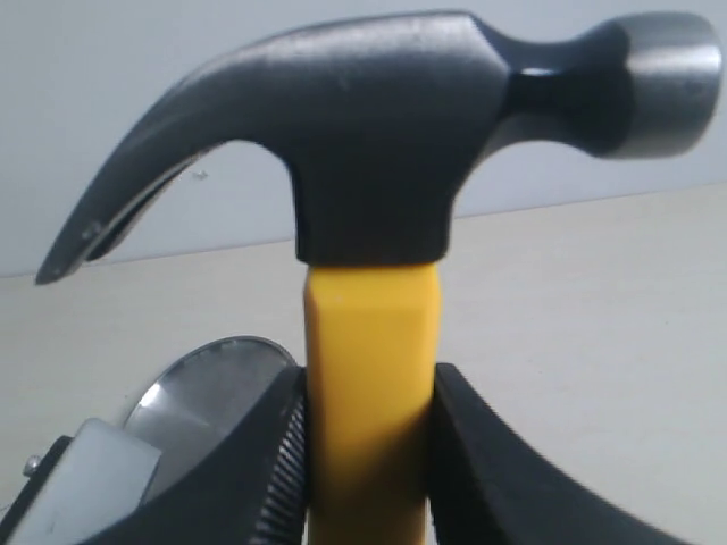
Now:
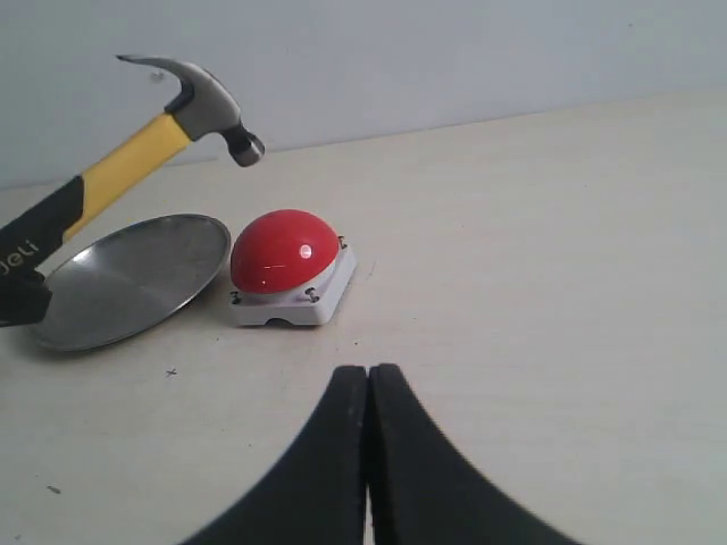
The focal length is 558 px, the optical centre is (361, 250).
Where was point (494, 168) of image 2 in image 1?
[558, 282]
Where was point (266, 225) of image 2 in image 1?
hidden
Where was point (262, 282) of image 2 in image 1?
hidden
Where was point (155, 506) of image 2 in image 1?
out of view
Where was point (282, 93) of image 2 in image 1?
hidden
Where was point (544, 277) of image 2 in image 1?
[634, 456]
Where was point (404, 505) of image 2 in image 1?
on the gripper
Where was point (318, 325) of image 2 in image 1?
hidden
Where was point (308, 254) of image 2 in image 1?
hidden
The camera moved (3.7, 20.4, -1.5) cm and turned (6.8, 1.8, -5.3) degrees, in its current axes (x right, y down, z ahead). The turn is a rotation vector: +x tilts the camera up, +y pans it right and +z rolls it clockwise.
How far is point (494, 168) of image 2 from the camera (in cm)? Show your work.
Match in image 1: (558, 282)
Lens distortion: small
With the camera's turn undone = (558, 282) rotated by (-6.8, -1.8, 5.3) degrees = (535, 366)
Disparity in y = 366 - 168 = 198 px
Pixels from centre = 366 - 250 = 116 px
Depth = (focal length * move down - pixels from centre * move ahead) / disparity = (558 * 20.4 - 116 * (-1.5)) / 198 = (11383.2 - (-174)) / 198 = 11557.2 / 198 = 58.4 cm
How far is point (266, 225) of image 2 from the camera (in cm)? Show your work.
Match in image 1: hidden, so can't triangulate
Depth ≈ 45.3 cm
